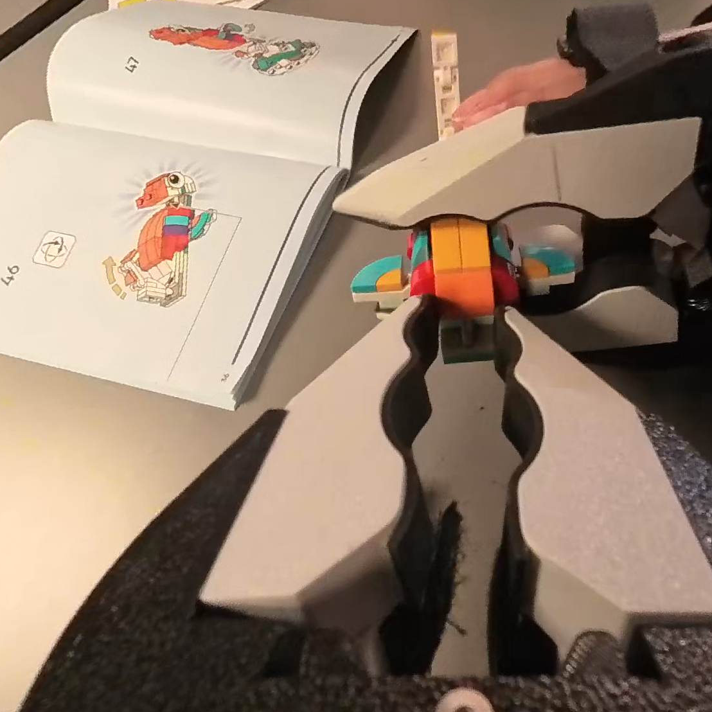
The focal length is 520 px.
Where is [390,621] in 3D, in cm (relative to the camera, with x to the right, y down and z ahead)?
(1.2, 8.2, 16.0)

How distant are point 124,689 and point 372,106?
0.907 ft

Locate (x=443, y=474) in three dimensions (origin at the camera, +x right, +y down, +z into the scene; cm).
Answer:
(3.2, 4.2, 17.8)

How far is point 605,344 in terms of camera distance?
0.16 meters

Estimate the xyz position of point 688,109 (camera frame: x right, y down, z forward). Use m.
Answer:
(0.075, -0.056, 0.105)

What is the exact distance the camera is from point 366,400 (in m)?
0.10

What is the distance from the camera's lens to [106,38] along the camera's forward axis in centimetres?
30.6

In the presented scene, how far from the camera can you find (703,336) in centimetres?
14.5

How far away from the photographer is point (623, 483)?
7.4cm

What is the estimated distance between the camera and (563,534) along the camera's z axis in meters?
0.07

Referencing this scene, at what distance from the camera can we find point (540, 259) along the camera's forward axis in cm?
15.5

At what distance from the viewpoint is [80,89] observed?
303mm

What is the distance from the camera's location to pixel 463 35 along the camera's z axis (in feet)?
0.96
